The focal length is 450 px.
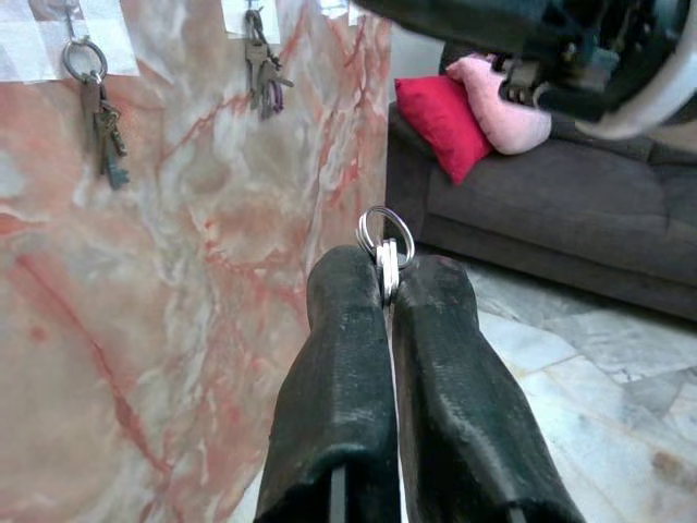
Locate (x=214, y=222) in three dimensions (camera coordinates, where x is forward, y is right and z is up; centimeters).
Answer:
(46.3, -14.4, 4.0)

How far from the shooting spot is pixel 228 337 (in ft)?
1.76

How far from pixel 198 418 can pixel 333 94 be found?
1.573 ft

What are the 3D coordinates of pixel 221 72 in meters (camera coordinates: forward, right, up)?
(0.423, -0.125, 0.182)

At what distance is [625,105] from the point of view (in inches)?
5.82

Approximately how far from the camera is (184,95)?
0.39 meters

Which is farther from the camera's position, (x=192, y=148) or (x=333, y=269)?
(x=192, y=148)

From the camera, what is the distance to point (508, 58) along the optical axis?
0.14m

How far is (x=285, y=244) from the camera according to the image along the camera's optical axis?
2.030ft

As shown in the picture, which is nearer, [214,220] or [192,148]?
[192,148]

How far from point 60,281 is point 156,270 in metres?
0.09

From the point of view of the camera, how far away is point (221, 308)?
1.675 feet

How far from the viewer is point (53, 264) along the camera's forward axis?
1.017 feet

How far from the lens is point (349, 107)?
0.71 m

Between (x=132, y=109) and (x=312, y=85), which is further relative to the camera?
(x=312, y=85)

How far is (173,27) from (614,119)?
34.6 centimetres

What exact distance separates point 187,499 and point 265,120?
466mm
